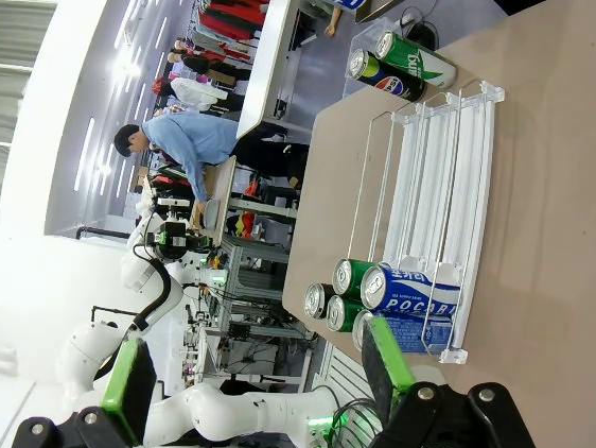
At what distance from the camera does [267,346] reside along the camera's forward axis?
11.200 feet

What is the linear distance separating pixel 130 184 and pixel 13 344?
2.954 m

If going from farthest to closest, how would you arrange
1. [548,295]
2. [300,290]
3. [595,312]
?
[300,290], [548,295], [595,312]

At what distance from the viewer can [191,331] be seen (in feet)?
8.746

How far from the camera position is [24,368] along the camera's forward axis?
3088 millimetres

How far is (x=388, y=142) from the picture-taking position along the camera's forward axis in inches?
29.46

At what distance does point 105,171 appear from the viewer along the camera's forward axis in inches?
178.97

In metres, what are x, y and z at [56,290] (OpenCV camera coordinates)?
(-2.359, 0.647, 3.244)

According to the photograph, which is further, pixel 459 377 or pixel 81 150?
pixel 81 150

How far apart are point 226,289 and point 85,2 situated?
328.2 cm

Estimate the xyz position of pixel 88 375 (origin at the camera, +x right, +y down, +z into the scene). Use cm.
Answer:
(-49.3, 35.8, 77.3)

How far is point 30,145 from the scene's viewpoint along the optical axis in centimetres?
307.0

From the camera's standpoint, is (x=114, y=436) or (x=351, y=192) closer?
(x=114, y=436)

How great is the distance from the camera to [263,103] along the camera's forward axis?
75.18 inches

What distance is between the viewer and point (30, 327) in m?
3.127

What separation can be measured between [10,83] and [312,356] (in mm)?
3817

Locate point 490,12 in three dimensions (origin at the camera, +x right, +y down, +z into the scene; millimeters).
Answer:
(945, -1028, 1526)

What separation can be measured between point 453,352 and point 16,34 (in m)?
4.380

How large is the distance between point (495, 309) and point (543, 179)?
0.171 metres

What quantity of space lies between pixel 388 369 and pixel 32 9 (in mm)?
4469

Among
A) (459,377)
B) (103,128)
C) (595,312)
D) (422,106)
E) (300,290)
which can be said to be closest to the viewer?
(595,312)

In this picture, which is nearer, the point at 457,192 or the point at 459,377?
the point at 459,377

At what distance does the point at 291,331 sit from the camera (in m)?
2.823
